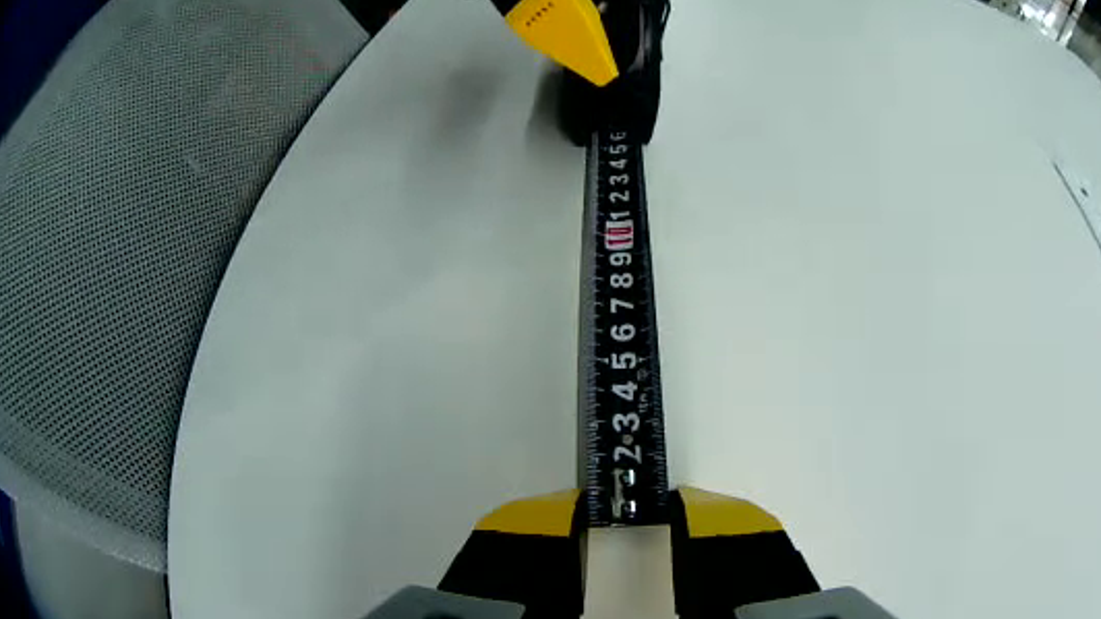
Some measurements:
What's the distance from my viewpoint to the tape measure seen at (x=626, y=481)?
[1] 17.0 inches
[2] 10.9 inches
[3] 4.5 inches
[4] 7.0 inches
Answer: 3
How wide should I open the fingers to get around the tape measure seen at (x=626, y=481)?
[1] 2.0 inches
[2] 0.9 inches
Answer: 2
